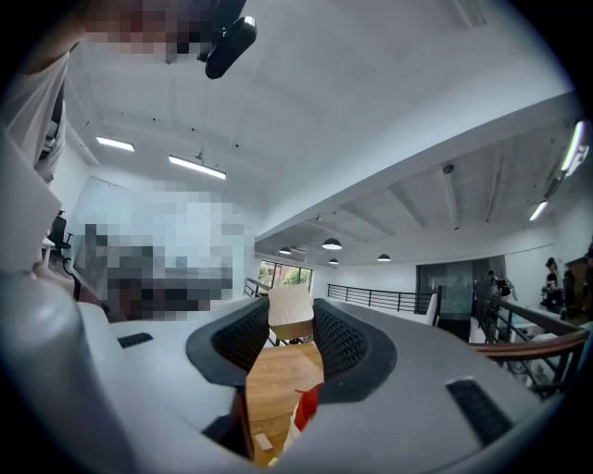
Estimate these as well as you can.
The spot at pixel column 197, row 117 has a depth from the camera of one hundred ninety-nine centimetres.
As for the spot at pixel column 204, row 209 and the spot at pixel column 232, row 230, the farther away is the spot at pixel column 232, row 230.
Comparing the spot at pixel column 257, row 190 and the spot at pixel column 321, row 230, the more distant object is the spot at pixel column 321, row 230.
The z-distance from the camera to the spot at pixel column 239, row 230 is three hundred ninety-four centimetres.
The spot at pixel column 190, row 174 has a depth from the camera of three hundred eighteen centimetres.
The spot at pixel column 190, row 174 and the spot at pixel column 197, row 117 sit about one hundred sixty-seven centimetres from each other.
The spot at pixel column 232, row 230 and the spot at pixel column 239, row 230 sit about twenty-two centimetres from each other.
